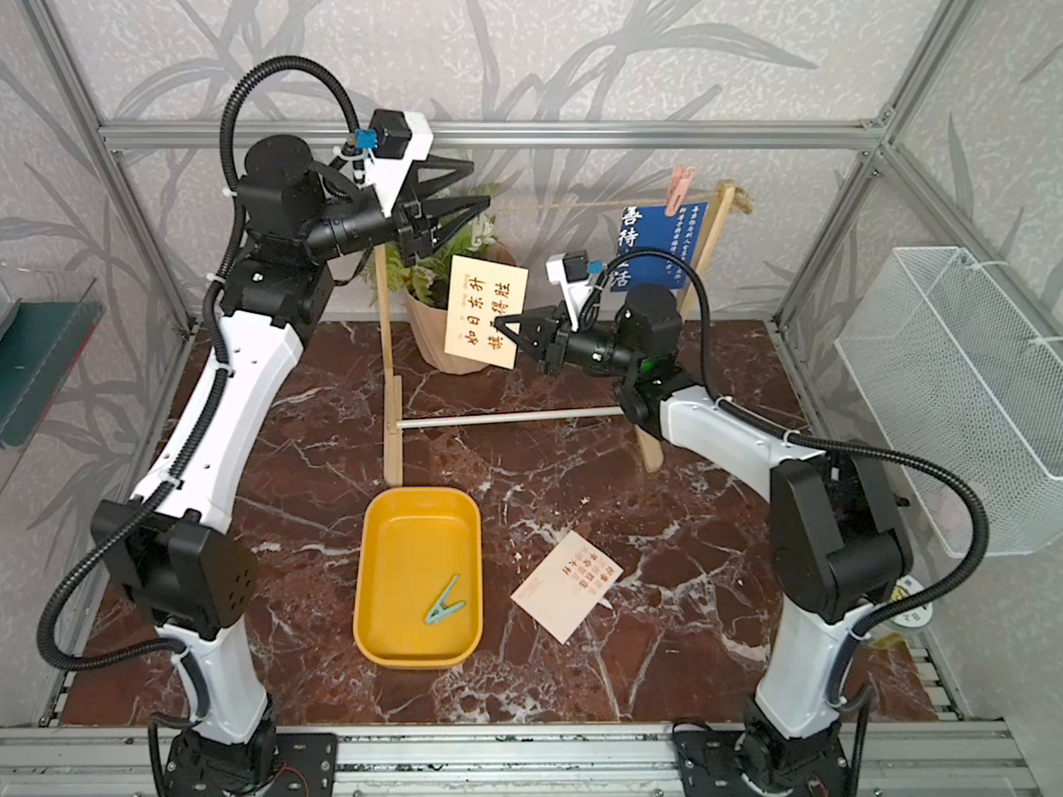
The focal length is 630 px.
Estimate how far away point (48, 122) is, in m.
0.871
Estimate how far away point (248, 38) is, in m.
0.873
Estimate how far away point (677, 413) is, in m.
0.675
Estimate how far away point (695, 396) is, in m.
0.685
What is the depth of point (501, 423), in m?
1.086
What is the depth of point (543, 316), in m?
0.781
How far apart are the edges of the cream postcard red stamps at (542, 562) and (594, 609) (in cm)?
9.3
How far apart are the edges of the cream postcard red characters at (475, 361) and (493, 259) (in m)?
0.142
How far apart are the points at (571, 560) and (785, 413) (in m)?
0.479
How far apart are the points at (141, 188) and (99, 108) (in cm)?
13.8
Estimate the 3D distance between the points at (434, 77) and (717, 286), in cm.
67.4
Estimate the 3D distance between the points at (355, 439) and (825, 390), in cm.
86.0
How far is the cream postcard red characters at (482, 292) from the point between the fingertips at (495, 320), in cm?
4.1
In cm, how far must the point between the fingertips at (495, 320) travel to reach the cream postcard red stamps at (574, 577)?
38.5
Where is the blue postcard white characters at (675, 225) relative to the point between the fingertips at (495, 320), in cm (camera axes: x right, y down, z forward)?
21.9, -11.3, -4.9
